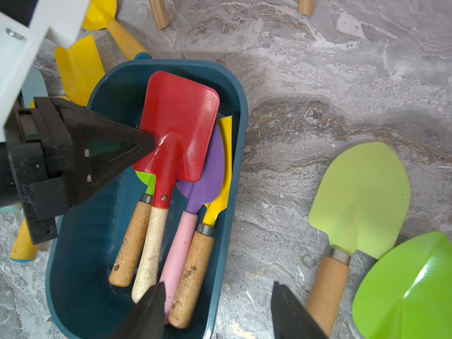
Robot, how far forward along the gripper's axis is the box at column 79, row 249 from your fingertips, in cm? Number only.
Answer:
10.5
Robot, how far forward along the gripper's axis is the bright green shovel at column 410, row 301 from your fingertips, in cm? Number only.
Answer:
5.8
Robot, how far forward along the gripper's axis is the pale green shovel at column 360, row 196 from your fingertips, in cm? Number only.
Answer:
11.4
Robot, how far forward along the gripper's axis is the red shovel at column 181, row 121 from your fingertips, in cm? Number only.
Answer:
14.6
Which way is the red shovel at column 181, row 121 from the fingertips, left or right, and how far, in cm? Number only. Count left as positive.
Answer:
3.9
Would the gripper have to move left or right to meet the bright green shovel at column 410, row 301?
Answer:
right
Which direction, left or right, aligns the end effector with the box at column 79, row 249?
Answer:
left
What side-to-side motion aligns the claw with the pale green shovel at column 360, row 196, in cm? Number only. Count left as positive.
Answer:
-13.1
